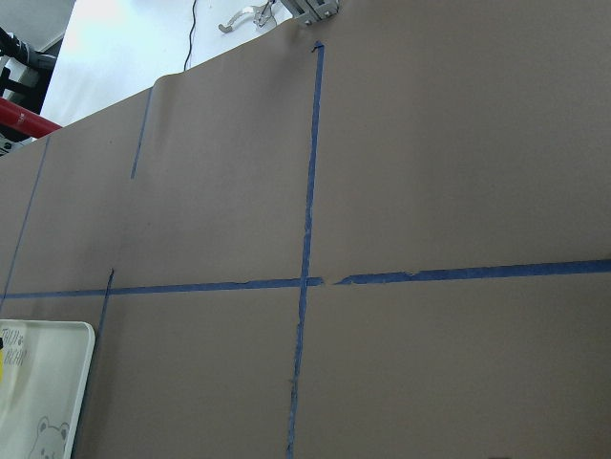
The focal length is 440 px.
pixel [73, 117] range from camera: 128.3 cm
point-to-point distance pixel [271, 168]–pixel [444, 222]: 25.6 cm
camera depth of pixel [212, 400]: 53.6 cm
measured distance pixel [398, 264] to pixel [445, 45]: 25.4 cm
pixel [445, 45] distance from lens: 49.6 cm
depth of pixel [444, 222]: 43.5 cm
